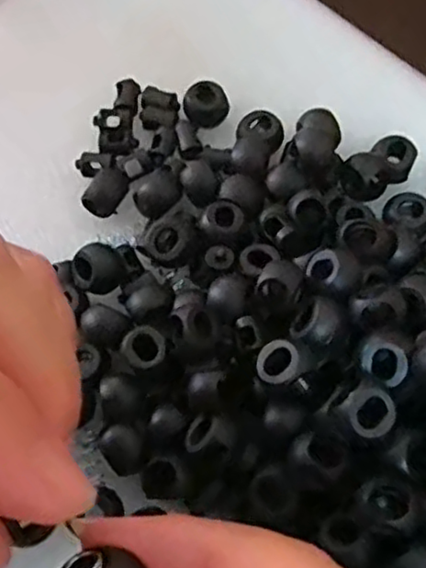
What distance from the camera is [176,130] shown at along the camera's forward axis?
26.2cm

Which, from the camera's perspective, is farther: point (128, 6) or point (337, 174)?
point (128, 6)

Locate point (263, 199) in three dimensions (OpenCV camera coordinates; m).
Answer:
(0.019, -0.030, 0.244)

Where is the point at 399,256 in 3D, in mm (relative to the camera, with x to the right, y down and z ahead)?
(64, -9, 227)

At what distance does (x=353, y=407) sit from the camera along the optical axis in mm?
185

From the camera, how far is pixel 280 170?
0.806 feet

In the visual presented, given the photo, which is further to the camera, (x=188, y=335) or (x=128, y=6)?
(x=128, y=6)

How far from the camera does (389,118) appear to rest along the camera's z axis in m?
0.27

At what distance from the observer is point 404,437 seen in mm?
190

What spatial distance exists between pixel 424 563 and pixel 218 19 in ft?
0.76

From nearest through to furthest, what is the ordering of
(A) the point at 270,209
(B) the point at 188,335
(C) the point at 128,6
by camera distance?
(B) the point at 188,335, (A) the point at 270,209, (C) the point at 128,6

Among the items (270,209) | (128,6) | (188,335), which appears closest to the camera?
(188,335)

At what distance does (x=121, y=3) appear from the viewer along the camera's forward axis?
0.30 meters

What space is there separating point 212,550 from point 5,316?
5.4 centimetres

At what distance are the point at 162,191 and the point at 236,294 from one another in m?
0.05

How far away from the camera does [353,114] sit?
266 mm

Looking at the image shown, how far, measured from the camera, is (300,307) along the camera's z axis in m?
0.21

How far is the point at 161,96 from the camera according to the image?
26.7 cm

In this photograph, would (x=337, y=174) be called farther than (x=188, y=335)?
Yes

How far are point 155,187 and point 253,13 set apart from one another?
0.10m

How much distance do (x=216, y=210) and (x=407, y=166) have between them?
76mm

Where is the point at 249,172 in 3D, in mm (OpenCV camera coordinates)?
(14, -41, 249)

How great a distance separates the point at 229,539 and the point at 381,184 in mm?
167
